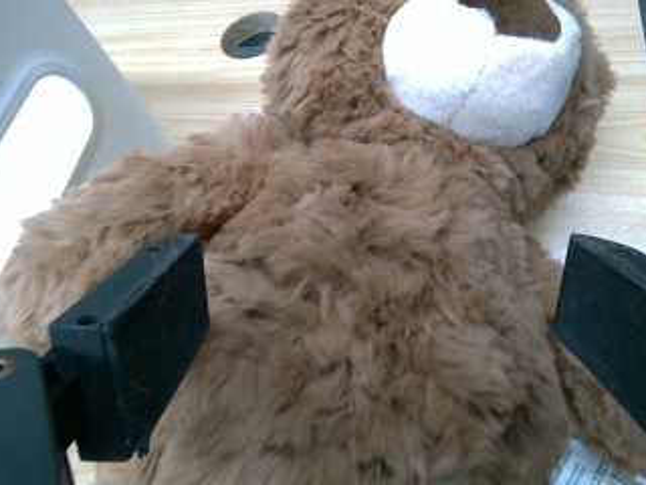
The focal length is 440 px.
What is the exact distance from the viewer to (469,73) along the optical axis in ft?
0.42

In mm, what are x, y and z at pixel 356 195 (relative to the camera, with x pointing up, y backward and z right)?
(13, -124, 10)

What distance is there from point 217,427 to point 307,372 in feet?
0.07

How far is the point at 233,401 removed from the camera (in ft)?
0.30

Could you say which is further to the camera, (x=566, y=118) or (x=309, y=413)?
(x=566, y=118)

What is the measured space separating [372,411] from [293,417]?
0.055 ft

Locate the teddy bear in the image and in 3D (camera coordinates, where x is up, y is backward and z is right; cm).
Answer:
(364, 304), at (-1.5, -10.3, 1.0)

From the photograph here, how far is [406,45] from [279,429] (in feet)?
0.37

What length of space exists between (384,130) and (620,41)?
0.20 metres

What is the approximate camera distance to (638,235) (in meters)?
0.19

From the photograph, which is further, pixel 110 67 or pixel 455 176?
pixel 110 67

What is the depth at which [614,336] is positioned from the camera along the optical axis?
7.4cm

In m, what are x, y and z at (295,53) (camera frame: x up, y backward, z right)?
(0.066, -0.154, -0.009)

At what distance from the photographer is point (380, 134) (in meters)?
0.14

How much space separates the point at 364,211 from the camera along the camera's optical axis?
0.391ft

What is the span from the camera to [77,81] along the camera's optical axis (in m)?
0.17

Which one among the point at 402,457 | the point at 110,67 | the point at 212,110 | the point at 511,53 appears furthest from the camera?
the point at 212,110

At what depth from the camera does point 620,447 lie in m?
0.14
